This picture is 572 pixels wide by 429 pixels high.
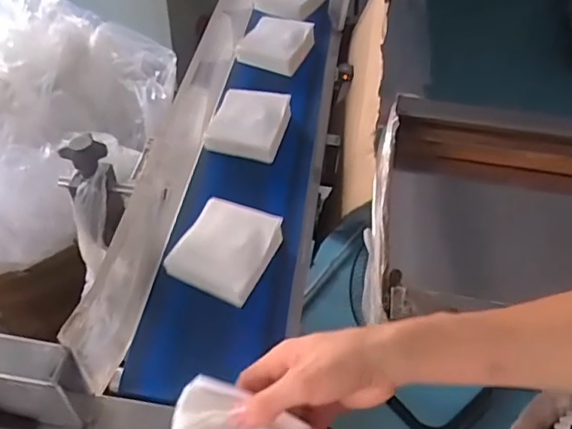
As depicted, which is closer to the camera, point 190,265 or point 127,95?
point 190,265

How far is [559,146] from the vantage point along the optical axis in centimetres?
64.4

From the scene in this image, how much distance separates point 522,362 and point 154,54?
94.0 cm

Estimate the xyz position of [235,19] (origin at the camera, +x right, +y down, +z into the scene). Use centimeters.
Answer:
(-8.8, -34.0, 94.8)

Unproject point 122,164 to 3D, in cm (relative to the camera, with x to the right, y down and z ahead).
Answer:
(-27.6, -8.4, 92.1)

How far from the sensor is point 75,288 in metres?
0.94

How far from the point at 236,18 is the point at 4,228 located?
0.52 m

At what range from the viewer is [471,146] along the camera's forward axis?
2.173 ft

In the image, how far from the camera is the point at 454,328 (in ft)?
1.33

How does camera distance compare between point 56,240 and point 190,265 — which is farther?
point 56,240

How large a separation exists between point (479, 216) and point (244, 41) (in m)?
0.49

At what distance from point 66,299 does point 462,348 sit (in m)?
0.75

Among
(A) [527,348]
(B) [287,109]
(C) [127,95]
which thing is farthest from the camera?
(C) [127,95]

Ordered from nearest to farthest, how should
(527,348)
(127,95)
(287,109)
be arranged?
(527,348) < (287,109) < (127,95)

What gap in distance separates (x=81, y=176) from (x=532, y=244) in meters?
0.75

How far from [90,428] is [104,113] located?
0.68 metres

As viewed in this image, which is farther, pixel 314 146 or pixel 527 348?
pixel 314 146

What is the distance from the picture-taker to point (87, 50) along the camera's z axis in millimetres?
1078

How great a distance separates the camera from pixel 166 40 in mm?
2234

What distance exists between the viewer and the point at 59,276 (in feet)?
2.98

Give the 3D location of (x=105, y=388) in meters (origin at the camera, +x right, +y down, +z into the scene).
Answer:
(-0.170, 0.165, 0.519)

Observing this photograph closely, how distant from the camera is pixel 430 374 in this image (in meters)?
0.41

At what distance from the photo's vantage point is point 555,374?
1.310 feet
